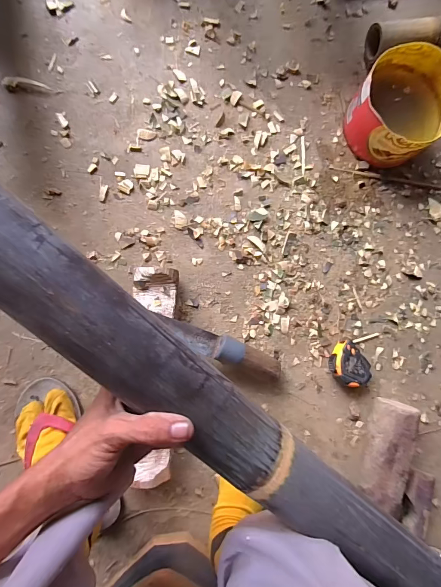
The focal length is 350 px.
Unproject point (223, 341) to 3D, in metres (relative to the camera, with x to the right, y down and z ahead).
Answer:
(0.005, 0.072, 0.508)

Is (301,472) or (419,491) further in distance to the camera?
(419,491)

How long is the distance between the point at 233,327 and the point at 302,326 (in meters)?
0.12

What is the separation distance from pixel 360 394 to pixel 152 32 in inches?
26.79

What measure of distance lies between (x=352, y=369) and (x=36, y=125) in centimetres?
61.9

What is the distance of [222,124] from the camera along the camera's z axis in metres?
0.58

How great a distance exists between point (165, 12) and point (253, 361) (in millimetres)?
575

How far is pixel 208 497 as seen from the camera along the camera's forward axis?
0.53 m

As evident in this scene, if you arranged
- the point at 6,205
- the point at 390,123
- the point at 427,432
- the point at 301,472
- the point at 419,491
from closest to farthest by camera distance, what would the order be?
1. the point at 6,205
2. the point at 301,472
3. the point at 419,491
4. the point at 427,432
5. the point at 390,123

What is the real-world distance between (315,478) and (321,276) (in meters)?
0.36

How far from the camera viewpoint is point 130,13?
58.0 centimetres

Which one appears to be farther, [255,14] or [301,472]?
[255,14]

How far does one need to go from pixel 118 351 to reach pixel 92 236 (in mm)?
371

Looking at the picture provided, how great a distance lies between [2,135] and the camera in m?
0.55

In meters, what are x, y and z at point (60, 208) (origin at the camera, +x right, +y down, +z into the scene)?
(-0.246, -0.129, 0.551)

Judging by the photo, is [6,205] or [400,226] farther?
[400,226]

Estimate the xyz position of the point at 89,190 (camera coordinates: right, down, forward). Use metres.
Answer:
(-0.204, -0.160, 0.559)

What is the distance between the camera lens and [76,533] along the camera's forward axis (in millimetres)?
230

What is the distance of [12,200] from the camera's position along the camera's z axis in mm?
235

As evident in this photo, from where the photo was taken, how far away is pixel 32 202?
544 mm

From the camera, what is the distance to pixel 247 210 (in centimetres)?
57.6

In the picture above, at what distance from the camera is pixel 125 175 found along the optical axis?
1.850 ft

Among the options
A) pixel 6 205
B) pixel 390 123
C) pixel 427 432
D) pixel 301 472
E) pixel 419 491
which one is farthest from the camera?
pixel 390 123
